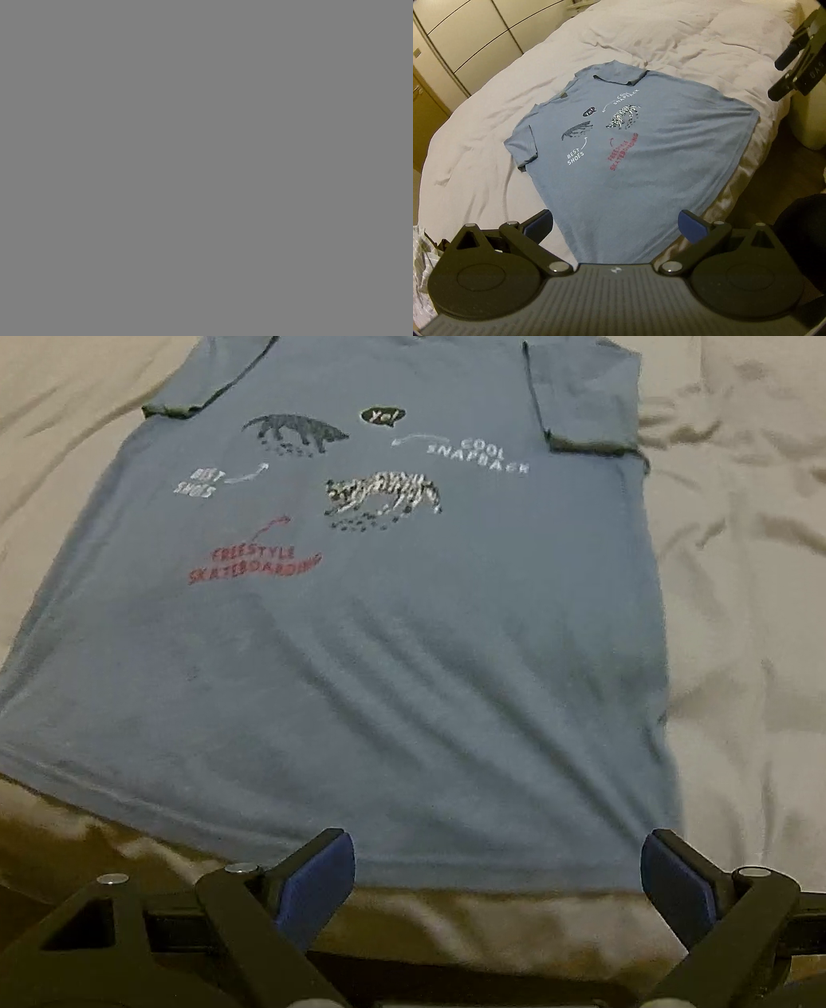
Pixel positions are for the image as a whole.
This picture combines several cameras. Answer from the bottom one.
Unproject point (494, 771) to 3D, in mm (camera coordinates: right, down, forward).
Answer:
(45, 55, 324)

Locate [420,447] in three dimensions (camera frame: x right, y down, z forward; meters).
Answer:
(0.001, -0.181, 0.456)

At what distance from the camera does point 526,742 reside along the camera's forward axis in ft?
1.08

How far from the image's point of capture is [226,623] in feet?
1.23

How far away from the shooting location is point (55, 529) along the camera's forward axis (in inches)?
17.41

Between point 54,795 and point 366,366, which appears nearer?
point 54,795

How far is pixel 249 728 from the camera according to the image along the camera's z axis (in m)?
0.34

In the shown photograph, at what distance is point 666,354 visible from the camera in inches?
20.37

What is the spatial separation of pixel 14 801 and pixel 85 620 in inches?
5.34

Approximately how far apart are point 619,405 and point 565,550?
197 mm

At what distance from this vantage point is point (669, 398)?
477 millimetres

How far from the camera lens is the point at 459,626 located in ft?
1.18

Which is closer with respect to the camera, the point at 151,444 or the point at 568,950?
the point at 568,950

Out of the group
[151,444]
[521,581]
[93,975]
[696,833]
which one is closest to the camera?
[93,975]

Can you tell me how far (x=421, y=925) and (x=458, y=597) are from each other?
7.85 inches

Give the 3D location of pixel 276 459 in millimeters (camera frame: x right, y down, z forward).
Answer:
(-113, -169, 447)

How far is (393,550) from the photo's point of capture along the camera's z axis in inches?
15.43

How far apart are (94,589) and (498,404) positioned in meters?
0.36

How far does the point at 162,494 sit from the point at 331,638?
212mm

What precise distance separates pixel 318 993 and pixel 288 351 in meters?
0.62

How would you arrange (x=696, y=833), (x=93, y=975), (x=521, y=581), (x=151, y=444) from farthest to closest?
(x=151, y=444)
(x=521, y=581)
(x=696, y=833)
(x=93, y=975)

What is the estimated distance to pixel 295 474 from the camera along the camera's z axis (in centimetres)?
43.8

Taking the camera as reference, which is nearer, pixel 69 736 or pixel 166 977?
pixel 166 977
